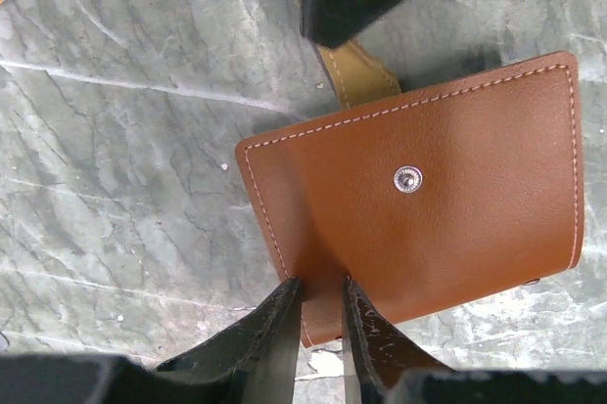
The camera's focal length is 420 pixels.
Operator: Does the round metal snap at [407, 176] sit left of your fingertips?
Robot: No.
Operator: Is the brown leather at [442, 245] located at a straight-line distance greater than 60 mm from the gripper's fingertips?
Robot: No.
Operator: If the robot picked up the brown leather, which way would it have to carry it in the image to reach the round metal snap, down or up?
Robot: Up.
